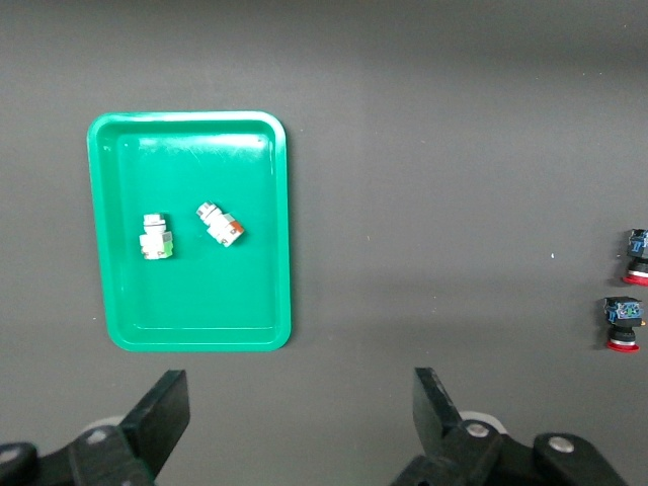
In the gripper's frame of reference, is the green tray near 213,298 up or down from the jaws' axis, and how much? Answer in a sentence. In the tool frame, the vertical correction needed to align with the green tray near 213,298 is 4.9 cm down.
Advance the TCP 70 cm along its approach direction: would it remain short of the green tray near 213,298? no
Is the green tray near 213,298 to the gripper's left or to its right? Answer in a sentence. Compared with the jaws, the green tray near 213,298 is off to the left.
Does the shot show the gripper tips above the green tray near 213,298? No.
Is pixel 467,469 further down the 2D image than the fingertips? Yes.
